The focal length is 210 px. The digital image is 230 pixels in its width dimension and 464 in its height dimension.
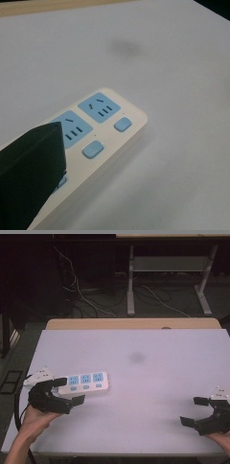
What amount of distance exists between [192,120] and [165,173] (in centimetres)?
9.4

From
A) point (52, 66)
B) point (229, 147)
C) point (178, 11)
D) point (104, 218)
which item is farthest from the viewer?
point (178, 11)

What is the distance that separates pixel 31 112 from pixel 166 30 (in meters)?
0.334

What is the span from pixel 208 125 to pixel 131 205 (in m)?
0.152

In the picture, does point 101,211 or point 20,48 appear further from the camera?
point 20,48

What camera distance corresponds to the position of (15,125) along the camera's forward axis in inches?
9.16

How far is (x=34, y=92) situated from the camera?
0.267 m

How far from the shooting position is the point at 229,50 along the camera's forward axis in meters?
0.429

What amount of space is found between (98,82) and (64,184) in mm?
164

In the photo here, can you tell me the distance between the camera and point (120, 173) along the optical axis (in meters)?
0.209

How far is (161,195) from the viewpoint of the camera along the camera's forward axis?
198 millimetres

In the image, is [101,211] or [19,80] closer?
[101,211]

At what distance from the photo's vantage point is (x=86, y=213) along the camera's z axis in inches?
7.16

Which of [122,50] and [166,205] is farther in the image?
[122,50]

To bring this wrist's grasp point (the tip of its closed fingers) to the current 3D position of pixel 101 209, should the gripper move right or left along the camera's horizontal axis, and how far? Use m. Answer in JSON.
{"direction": "left", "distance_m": 0.039}

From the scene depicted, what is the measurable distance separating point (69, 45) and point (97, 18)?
0.384 feet

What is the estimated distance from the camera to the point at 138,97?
0.286 metres

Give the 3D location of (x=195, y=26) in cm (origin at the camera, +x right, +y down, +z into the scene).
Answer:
(19.5, -21.7, 48.2)

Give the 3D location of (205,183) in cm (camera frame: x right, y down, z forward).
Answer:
(9.7, 7.4, 21.1)

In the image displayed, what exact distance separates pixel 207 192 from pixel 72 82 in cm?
21.3

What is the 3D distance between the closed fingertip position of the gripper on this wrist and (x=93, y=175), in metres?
0.096

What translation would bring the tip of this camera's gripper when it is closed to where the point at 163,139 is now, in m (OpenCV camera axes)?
(0.031, 0.023, 0.134)

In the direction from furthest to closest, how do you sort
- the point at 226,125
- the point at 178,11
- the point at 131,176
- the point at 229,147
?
1. the point at 178,11
2. the point at 226,125
3. the point at 229,147
4. the point at 131,176

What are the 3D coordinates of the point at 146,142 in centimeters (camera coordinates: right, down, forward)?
(3.7, 3.2, 23.8)

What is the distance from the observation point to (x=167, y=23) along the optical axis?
462mm

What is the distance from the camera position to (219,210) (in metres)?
0.194

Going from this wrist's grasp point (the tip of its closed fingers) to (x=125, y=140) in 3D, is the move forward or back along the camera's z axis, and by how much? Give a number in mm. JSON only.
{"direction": "forward", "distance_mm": 93}
